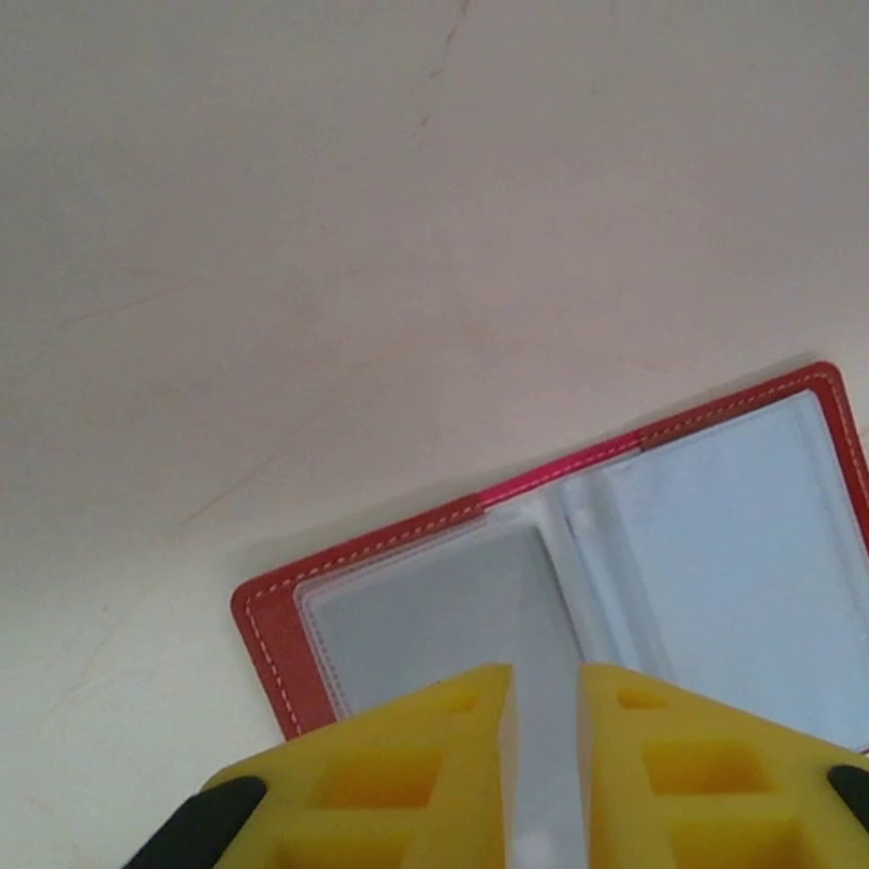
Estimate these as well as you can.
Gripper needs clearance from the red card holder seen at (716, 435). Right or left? Left
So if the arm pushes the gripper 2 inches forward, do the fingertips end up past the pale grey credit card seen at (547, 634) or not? No
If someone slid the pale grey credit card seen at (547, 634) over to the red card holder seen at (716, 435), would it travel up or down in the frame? Up
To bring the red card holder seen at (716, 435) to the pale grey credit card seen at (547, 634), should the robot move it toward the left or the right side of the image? Left
